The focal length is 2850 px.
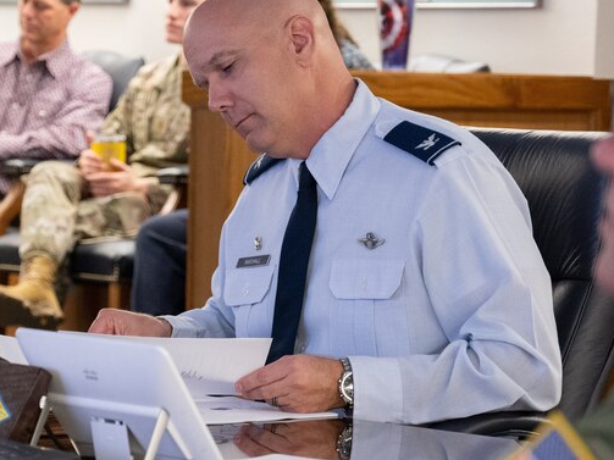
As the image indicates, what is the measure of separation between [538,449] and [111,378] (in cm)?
147

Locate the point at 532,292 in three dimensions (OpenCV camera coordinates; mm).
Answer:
(303, 84, 3845)

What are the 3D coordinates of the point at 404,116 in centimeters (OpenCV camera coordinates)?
(15, -17, 428)

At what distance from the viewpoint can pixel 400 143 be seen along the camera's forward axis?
4150 mm

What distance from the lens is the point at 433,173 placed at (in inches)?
159

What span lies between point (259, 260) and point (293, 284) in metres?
0.27

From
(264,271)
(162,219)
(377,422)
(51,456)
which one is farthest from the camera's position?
(162,219)

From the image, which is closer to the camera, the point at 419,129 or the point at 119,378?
the point at 119,378

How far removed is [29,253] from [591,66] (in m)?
2.08

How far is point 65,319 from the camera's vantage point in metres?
10.1

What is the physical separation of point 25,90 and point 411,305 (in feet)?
23.2

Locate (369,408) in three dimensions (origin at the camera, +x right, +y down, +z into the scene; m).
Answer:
(0.08, 0.23, 3.64)

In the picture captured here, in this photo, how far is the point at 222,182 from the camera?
722 centimetres

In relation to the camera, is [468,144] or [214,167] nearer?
[468,144]

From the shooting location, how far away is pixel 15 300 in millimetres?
9169

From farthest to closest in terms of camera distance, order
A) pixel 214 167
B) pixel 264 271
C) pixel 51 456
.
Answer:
1. pixel 214 167
2. pixel 264 271
3. pixel 51 456

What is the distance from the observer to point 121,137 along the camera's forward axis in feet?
33.1

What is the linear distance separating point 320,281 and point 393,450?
0.91 metres

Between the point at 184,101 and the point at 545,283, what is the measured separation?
337cm

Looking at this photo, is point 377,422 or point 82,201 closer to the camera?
point 377,422

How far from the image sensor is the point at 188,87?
285 inches

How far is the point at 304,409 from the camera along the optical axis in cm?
359

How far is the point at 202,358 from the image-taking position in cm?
373
